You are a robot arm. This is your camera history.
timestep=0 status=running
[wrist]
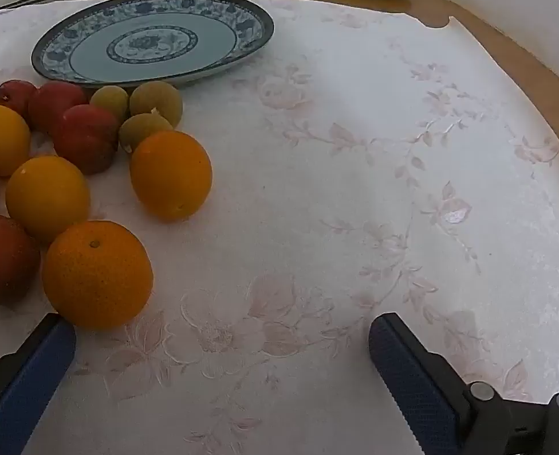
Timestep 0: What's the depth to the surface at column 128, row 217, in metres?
About 0.137 m.
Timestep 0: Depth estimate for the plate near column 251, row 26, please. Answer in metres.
Somewhere near 0.236 m.
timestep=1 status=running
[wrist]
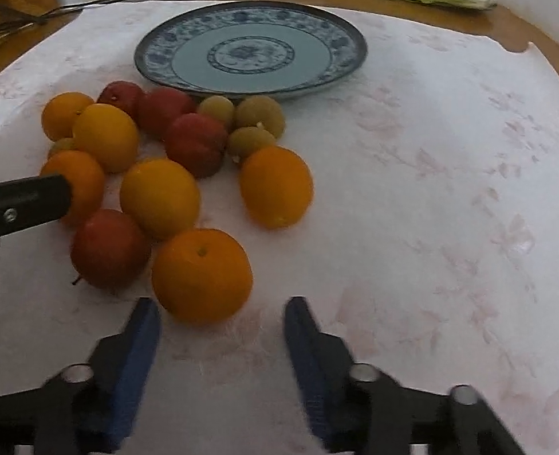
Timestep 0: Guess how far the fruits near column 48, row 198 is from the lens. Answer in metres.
It's about 0.106 m away.
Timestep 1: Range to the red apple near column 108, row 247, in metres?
Maybe 0.121 m.
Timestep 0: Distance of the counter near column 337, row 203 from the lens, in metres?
Its depth is about 0.155 m.
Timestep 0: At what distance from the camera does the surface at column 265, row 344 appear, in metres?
Looks like 0.115 m.
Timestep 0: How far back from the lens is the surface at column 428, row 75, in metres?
0.242 m or so.
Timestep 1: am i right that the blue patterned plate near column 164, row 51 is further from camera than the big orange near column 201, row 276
Yes
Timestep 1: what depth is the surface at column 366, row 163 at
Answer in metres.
It's about 0.188 m away.
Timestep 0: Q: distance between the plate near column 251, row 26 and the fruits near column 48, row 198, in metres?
Best guess: 0.203 m.
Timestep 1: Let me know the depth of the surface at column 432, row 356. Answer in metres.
Maybe 0.127 m.
